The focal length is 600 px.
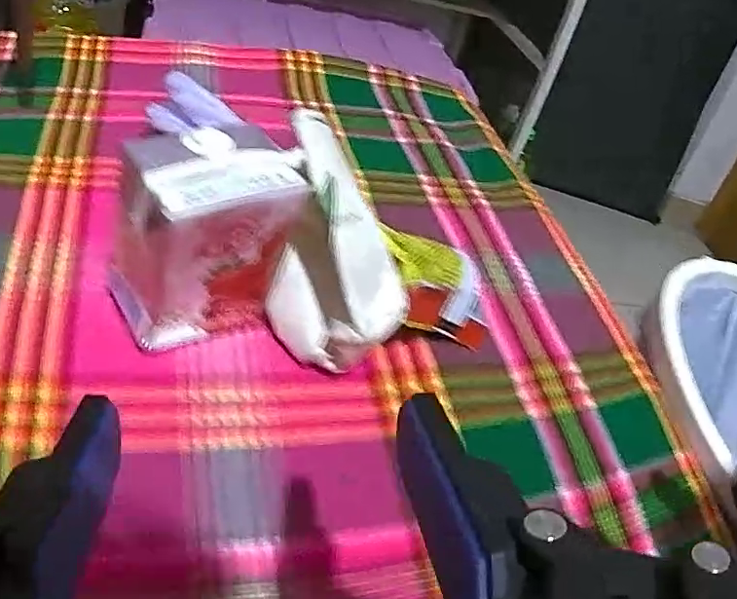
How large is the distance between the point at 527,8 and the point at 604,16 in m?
0.237

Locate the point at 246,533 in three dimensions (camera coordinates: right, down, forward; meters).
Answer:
(-0.035, 0.072, 0.170)

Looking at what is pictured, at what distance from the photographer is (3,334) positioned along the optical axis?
18.5 cm

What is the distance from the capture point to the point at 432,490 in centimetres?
9.8

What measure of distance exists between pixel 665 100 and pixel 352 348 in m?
1.427

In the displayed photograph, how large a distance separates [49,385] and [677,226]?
1.761 m

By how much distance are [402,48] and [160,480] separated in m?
0.961

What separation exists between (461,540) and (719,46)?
5.131 ft

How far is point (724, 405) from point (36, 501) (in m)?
0.489

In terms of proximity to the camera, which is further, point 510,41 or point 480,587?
point 510,41

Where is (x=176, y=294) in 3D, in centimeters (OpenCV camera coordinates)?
(-6.2, -0.1, 18.8)

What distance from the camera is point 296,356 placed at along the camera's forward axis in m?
0.219

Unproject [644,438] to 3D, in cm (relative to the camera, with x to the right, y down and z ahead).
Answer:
(12.8, 6.4, 24.9)

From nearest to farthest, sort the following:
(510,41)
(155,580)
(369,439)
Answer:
(155,580) < (369,439) < (510,41)

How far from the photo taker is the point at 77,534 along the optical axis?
0.083 m

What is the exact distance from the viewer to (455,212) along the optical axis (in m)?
0.323

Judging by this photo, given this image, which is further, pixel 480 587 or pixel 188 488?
pixel 188 488

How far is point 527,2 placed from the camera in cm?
107.5

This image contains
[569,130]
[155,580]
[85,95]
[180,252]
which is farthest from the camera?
[569,130]

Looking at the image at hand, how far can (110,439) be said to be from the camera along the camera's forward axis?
0.109m

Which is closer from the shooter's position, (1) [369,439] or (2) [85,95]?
(1) [369,439]

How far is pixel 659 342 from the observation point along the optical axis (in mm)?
298

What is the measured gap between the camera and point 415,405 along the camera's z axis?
11.6 cm
